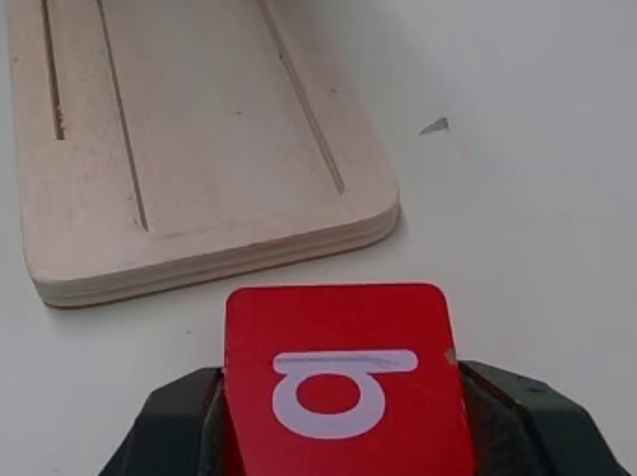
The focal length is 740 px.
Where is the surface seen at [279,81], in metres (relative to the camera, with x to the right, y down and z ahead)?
(-0.007, -0.028, 0.135)

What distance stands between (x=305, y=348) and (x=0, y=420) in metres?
0.04

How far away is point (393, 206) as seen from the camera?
11.6cm

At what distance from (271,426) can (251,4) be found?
9.2 centimetres

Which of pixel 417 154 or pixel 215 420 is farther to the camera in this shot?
pixel 417 154

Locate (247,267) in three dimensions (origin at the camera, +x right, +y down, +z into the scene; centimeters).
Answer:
(-1.1, 0.5, 11.2)

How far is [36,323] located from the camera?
0.10m

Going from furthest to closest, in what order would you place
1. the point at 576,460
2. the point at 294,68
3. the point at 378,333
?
the point at 294,68 > the point at 378,333 > the point at 576,460

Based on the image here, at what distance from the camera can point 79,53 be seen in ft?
0.44

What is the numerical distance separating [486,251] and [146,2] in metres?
0.08

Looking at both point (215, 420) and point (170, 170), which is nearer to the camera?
point (215, 420)

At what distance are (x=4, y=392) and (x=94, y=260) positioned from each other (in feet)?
0.07

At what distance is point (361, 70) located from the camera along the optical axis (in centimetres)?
14.6

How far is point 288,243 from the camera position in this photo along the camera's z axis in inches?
4.43

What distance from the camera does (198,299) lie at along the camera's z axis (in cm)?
10.9

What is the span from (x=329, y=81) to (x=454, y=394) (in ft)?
0.21

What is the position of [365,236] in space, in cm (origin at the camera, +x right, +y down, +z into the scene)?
(0.7, 0.0, 11.6)

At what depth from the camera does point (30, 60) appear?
0.431 feet

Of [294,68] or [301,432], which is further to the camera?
[294,68]

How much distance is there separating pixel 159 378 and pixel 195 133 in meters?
0.04

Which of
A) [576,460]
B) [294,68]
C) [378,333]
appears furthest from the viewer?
[294,68]

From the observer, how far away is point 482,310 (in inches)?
4.35

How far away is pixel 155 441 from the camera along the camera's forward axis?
7.3 cm
